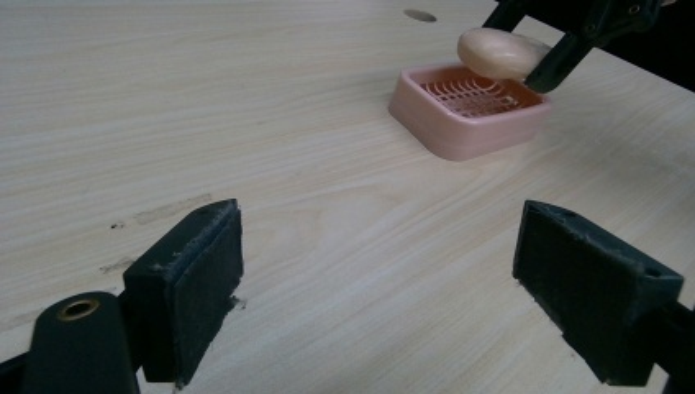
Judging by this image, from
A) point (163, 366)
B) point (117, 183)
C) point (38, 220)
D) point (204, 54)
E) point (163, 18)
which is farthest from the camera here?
point (163, 18)

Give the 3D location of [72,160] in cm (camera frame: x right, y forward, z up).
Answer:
(-16.0, 20.6, 2.2)

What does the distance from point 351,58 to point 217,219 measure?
32.3 centimetres

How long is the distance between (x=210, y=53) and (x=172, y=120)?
107mm

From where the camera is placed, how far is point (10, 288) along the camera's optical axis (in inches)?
5.93

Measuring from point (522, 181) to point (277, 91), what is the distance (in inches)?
8.15

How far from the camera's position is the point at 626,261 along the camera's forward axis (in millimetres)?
68

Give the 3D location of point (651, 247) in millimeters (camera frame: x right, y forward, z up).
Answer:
(208, 242, -34)

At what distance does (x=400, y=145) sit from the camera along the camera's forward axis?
0.273 metres

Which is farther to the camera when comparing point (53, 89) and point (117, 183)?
point (53, 89)

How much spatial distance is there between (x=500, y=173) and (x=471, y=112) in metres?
0.059

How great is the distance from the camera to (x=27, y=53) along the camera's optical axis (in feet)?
0.884

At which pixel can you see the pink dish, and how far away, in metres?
(459, 132), 0.256 metres

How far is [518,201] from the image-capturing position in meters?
0.251

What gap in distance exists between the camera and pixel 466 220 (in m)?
0.229

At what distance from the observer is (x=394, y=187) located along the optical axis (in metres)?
0.238

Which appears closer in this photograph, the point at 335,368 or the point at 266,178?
the point at 335,368

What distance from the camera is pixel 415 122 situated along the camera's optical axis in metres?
0.280
